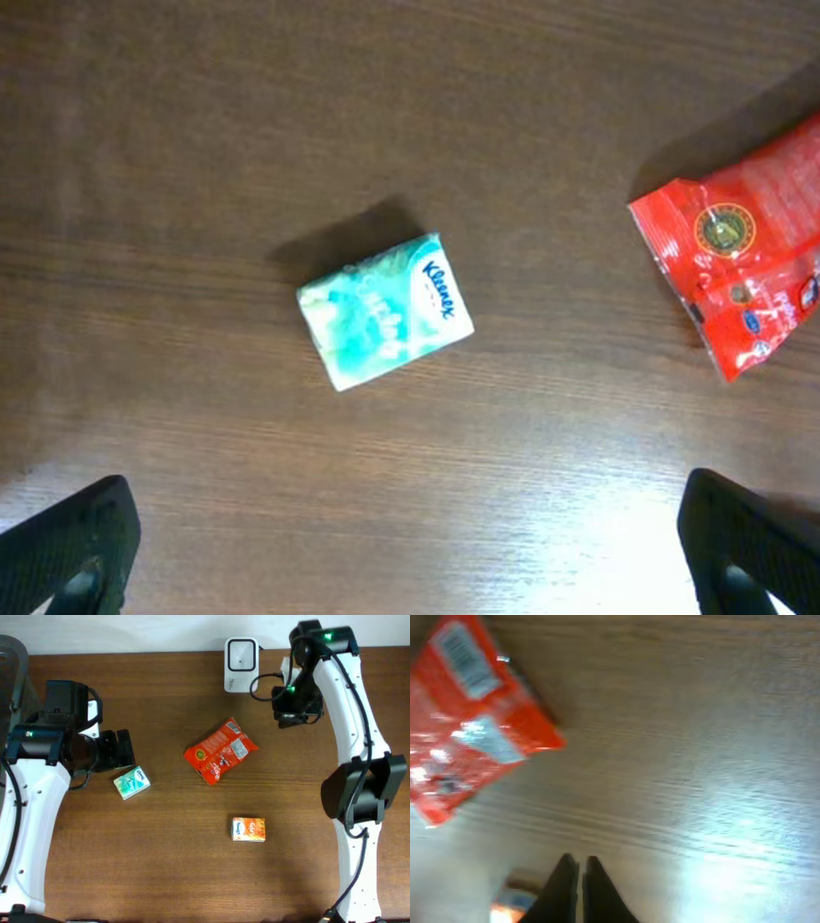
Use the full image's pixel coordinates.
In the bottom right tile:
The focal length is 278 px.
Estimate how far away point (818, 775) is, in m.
0.184
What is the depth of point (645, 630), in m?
0.168
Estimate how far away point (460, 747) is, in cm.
19.6
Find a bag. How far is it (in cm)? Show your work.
Location: (461, 717)
Endpoints: (416, 659), (493, 780)
Apparent size = sqrt((493 - 416)^2 + (780 - 659)^2) = 143 px
Actual size ≈ 9.7 cm
Distance from the camera = focal length * actual size / apparent size = 278 * 9.7 / 143 = 18.9 cm
